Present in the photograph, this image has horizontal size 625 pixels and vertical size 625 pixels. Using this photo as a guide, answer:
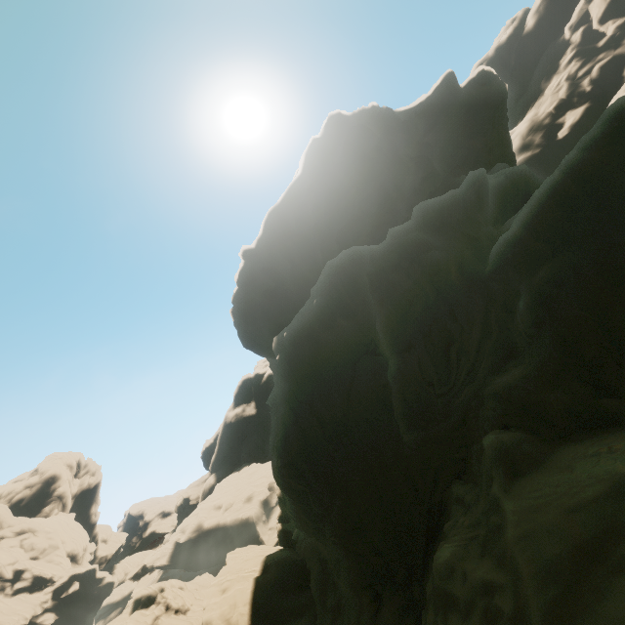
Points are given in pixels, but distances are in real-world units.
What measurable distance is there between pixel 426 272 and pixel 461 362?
484cm

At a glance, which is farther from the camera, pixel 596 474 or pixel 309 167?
pixel 309 167

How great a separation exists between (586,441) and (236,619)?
28172 mm

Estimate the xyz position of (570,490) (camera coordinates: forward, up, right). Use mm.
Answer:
(9719, -5543, 8033)

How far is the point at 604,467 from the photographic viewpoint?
32.1 feet

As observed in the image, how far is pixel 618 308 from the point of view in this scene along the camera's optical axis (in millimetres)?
11742

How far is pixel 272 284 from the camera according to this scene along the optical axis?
43.8 metres

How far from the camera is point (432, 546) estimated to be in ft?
56.4

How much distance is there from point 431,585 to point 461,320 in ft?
35.3

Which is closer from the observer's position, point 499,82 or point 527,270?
point 527,270

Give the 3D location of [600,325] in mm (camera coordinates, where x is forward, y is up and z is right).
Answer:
(12055, -509, 11094)

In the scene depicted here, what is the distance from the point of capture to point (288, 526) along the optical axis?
131 feet

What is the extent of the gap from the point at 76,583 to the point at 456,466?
79.7 meters

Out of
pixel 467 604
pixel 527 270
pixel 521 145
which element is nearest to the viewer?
pixel 467 604

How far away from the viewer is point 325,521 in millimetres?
17531

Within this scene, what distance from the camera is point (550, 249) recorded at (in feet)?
45.7

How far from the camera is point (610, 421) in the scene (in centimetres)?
1147

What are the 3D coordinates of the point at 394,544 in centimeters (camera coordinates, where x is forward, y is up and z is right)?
(1695, -1258, 442)

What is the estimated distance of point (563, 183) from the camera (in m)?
13.1

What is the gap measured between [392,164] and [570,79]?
6050cm

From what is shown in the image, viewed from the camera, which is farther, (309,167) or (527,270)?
(309,167)

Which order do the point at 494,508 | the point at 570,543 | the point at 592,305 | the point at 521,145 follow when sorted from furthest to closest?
1. the point at 521,145
2. the point at 592,305
3. the point at 494,508
4. the point at 570,543

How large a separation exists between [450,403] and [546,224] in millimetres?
9264
